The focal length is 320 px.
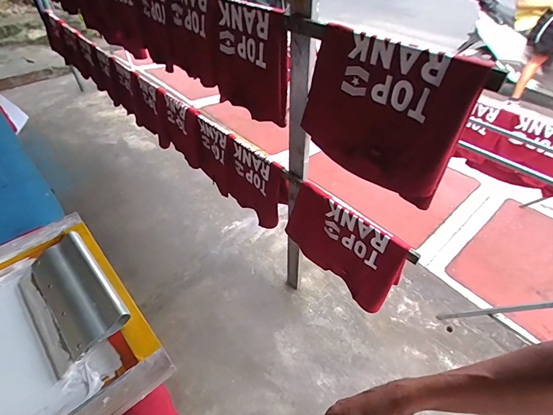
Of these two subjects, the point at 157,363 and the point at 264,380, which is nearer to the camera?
the point at 157,363

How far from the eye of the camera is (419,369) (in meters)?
1.443

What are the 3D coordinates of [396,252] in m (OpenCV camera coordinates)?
(0.361, 0.136, 0.967)

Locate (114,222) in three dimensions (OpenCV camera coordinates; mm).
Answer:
(-1007, 96, 1996)

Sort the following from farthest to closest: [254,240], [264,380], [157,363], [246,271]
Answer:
[254,240] > [246,271] > [264,380] > [157,363]

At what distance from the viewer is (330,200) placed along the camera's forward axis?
1.091m

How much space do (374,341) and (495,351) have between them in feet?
1.789

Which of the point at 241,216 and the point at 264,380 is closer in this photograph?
the point at 264,380

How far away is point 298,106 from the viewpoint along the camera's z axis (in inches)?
39.86

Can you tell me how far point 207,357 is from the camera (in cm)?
146.8

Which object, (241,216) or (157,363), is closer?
(157,363)

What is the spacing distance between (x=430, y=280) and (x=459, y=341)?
0.343 m

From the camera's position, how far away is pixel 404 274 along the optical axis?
180.9 cm

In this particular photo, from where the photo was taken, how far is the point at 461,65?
0.595 meters

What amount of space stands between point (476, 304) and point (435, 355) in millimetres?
442

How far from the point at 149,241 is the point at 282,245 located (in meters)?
0.774

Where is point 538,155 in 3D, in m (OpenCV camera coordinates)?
(1.458, -0.289, 1.791)

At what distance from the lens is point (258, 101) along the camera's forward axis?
3.603 feet

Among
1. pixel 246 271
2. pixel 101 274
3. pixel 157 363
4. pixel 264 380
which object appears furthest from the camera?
pixel 246 271

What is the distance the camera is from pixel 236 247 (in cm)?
184.3

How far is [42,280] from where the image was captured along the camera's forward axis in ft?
2.072

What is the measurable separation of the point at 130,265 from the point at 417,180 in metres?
1.506

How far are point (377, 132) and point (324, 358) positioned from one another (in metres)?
1.084
